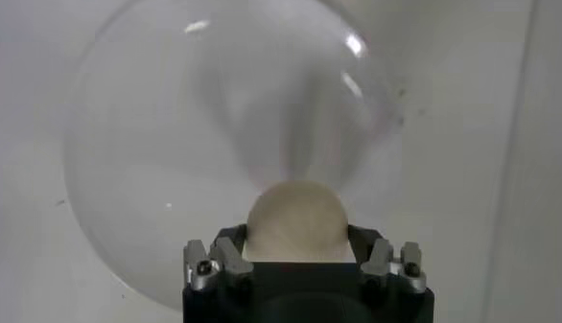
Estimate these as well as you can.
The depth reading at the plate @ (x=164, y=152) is 29.2 cm.
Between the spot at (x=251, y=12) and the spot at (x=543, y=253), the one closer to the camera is the spot at (x=251, y=12).
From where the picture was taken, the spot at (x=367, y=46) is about 31.6 cm away.
